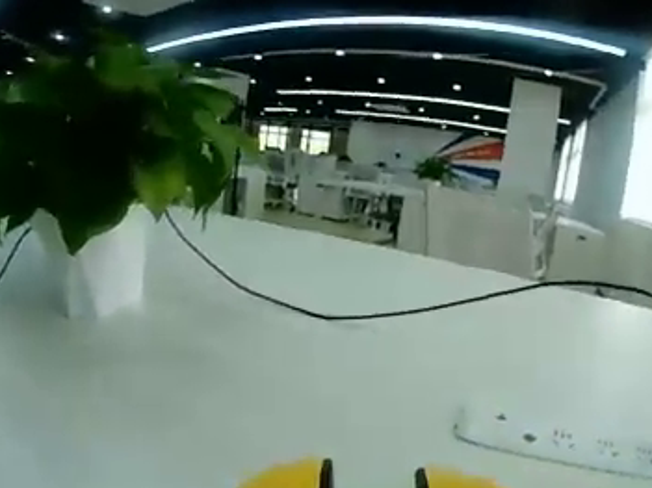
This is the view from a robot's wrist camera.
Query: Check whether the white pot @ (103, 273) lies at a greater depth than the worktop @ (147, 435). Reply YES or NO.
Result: YES
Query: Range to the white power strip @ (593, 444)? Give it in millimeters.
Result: 243 mm
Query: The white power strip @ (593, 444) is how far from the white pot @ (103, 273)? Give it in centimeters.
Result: 52.1 cm
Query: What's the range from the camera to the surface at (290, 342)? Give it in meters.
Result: 0.412 m
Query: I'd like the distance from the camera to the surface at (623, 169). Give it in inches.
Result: 127.0 in
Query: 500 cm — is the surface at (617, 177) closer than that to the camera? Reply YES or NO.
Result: YES
